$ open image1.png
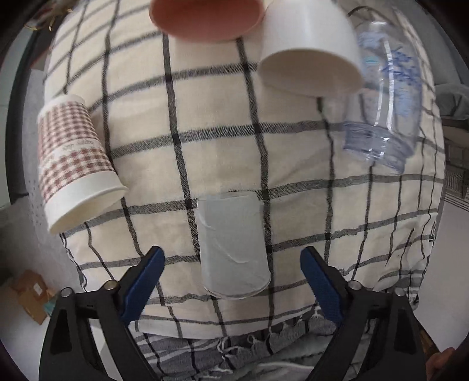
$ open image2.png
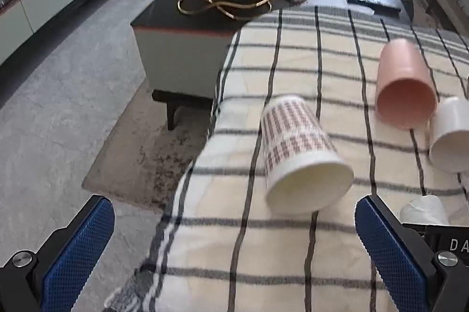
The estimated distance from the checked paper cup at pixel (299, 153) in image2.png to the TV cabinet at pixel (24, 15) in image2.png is 139.9 cm.
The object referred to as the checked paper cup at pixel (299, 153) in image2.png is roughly 10.6 cm long.
